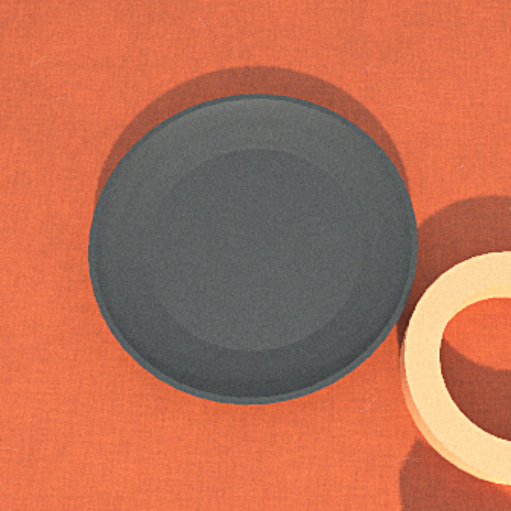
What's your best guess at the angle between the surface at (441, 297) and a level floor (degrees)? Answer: 0
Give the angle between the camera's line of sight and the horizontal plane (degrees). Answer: 71
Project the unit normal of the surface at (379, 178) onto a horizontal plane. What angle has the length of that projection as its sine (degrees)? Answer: 27
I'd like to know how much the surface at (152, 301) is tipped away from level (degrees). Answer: 17
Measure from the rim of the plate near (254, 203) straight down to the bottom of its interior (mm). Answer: 11
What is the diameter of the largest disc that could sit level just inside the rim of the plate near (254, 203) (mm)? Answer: 163
